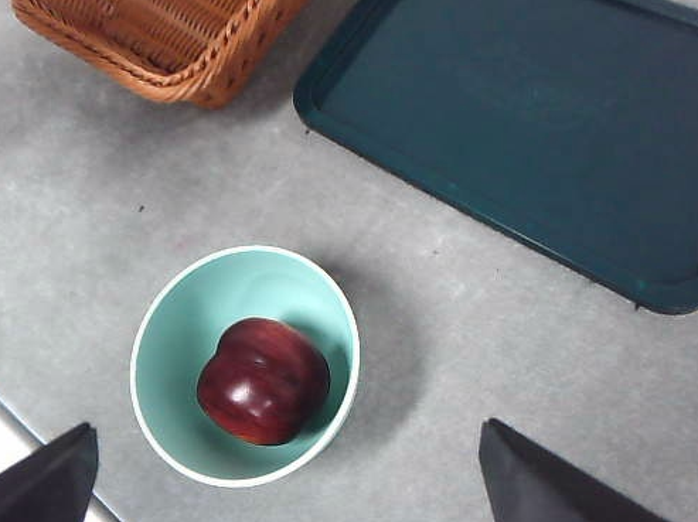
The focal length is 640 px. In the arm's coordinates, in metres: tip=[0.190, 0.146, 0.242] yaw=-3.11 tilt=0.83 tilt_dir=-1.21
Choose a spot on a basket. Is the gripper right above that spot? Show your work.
Basket: pixel (166, 16)
Where the gripper would land: (435, 517)
Offset right in the image ≈ -0.162 m
Offset up in the image ≈ 0.344 m
Image right, in the arm's axes = (cos(yaw), sin(yaw)) = (cos(-3.11), sin(-3.11)) = (-1.000, -0.032)
Image up, in the arm's axes = (-sin(yaw), cos(yaw)) = (0.032, -1.000)
Move = offset right × image right + offset up × image up = -0.162 × (-1.000, -0.032) + 0.344 × (0.032, -1.000) = (0.173, -0.339) m
New position = tip + move = (0.190, 0.146) + (0.173, -0.339) = (0.363, -0.193) m
Length of the move = √(0.173² + (-0.339)²) = 0.381 m
Lined up (within 0.02 m)? 0.381 ≥ 0.02, so no
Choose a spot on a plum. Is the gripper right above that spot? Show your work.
Plum: pixel (265, 381)
Where the gripper would land: (435, 517)
Offset right in the image ≈ -0.068 m
Offset up in the image ≈ 0.057 m
Image right, in the arm's axes = (cos(yaw), sin(yaw)) = (cos(-3.11), sin(-3.11)) = (-1.000, -0.032)
Image up, in the arm's axes = (-sin(yaw), cos(yaw)) = (0.032, -1.000)
Move = offset right × image right + offset up × image up = -0.068 × (-1.000, -0.032) + 0.057 × (0.032, -1.000) = (0.070, -0.055) m
New position = tip + move = (0.190, 0.146) + (0.070, -0.055) = (0.260, 0.091) m
Length of the move = √(0.070² + (-0.055)²) = 0.089 m
Lined up (within 0.02 m)? 0.089 ≥ 0.02, so no
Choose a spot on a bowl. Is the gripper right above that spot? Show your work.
Bowl: pixel (172, 355)
Where the gripper would land: (435, 517)
Offset right in the image ≈ -0.128 m
Offset up in the image ≈ 0.080 m
Image right, in the arm's axes = (cos(yaw), sin(yaw)) = (cos(-3.11), sin(-3.11)) = (-1.000, -0.032)
Image up, in the arm's axes = (-sin(yaw), cos(yaw)) = (0.032, -1.000)
Move = offset right × image right + offset up × image up = -0.128 × (-1.000, -0.032) + 0.080 × (0.032, -1.000) = (0.131, -0.076) m
New position = tip + move = (0.190, 0.146) + (0.131, -0.076) = (0.321, 0.070) m
Length of the move = √(0.131² + (-0.076)²) = 0.151 m
Lined up (within 0.02 m)? 0.151 ≥ 0.02, so no
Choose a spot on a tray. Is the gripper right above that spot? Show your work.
Tray: pixel (533, 109)
Where the gripper would land: (435, 517)
Offset right in the image ≈ 0.073 m
Offset up in the image ≈ 0.218 m
Image right, in the arm's axes = (cos(yaw), sin(yaw)) = (cos(-3.11), sin(-3.11)) = (-1.000, -0.032)
Image up, in the arm's axes = (-sin(yaw), cos(yaw)) = (0.032, -1.000)
Move = offset right × image right + offset up × image up = 0.073 × (-1.000, -0.032) + 0.218 × (0.032, -1.000) = (-0.066, -0.220) m
New position = tip + move = (0.190, 0.146) + (-0.066, -0.220) = (0.124, -0.074) m
Length of the move = √((-0.066)² + (-0.220)²) = 0.230 m
Lined up (within 0.02 m)? 0.230 ≥ 0.02, so no
